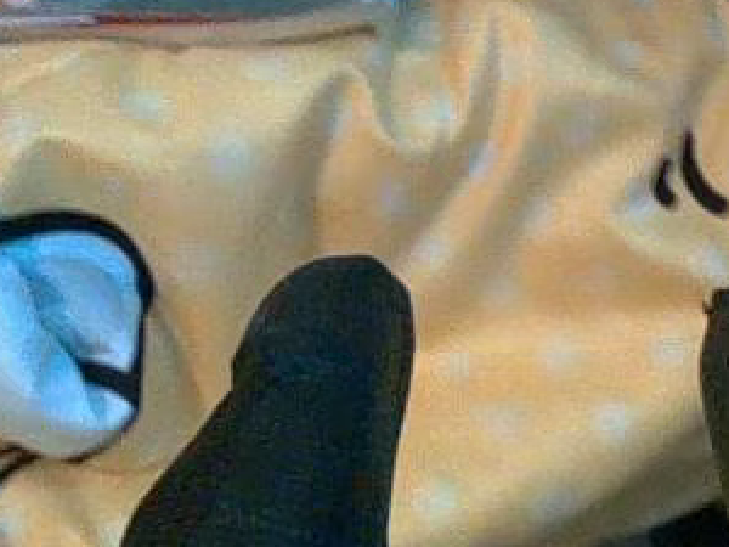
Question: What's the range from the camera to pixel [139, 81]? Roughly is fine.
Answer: 24cm

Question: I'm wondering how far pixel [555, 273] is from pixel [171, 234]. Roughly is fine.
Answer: 10cm

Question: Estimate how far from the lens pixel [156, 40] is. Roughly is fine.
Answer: 24cm

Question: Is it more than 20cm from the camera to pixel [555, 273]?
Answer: yes

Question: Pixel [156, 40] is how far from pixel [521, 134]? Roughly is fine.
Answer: 9cm

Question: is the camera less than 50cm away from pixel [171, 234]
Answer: yes

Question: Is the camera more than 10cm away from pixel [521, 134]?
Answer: yes

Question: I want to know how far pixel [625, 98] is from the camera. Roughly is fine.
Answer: 25cm

